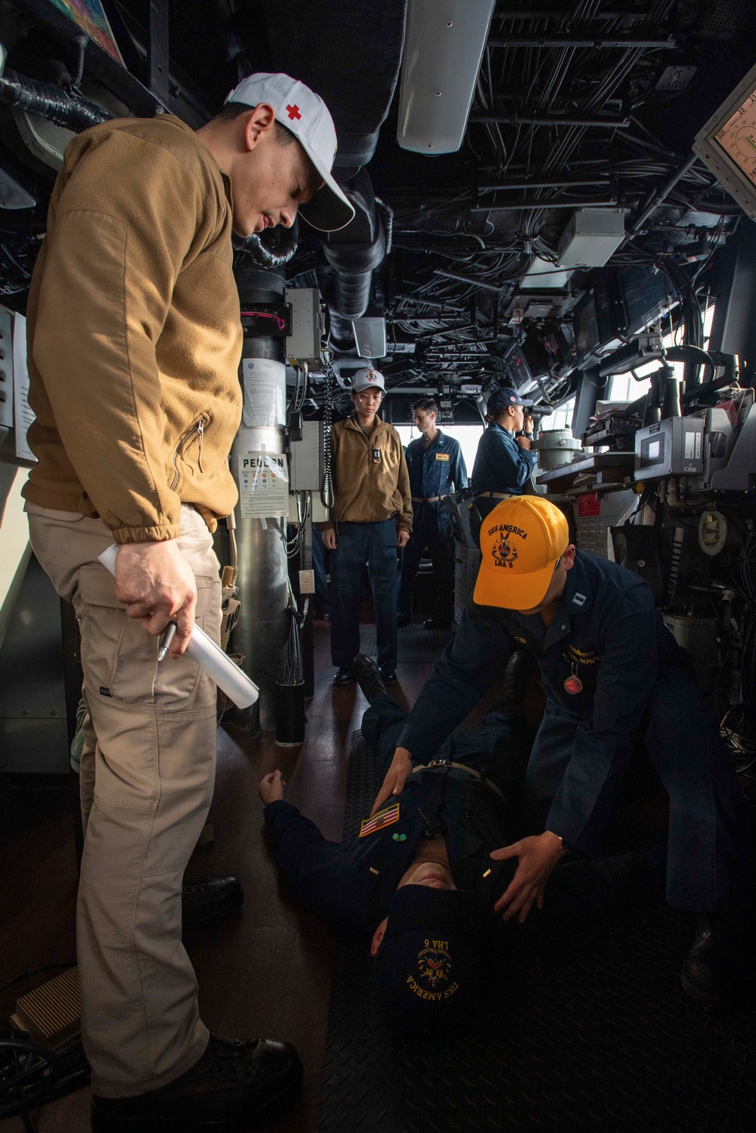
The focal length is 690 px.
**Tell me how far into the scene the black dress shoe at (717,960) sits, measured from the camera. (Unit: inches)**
From where the picture was taken, the black dress shoe at (717,960) is about 52.3 inches away.

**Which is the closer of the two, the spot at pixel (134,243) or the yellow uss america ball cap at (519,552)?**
Of the spot at pixel (134,243) and the yellow uss america ball cap at (519,552), the shallower in depth is the spot at pixel (134,243).

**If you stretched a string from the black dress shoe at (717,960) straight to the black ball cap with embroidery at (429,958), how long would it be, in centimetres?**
The black dress shoe at (717,960) and the black ball cap with embroidery at (429,958) sit about 59.9 centimetres from each other.

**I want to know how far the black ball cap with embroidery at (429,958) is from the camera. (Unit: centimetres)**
The estimated depth of the black ball cap with embroidery at (429,958) from the camera is 115.9 centimetres.

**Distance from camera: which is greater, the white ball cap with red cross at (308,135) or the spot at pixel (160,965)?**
Between the white ball cap with red cross at (308,135) and the spot at pixel (160,965), the one lying at greater depth is the white ball cap with red cross at (308,135).

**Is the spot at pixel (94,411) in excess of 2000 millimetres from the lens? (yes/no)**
no

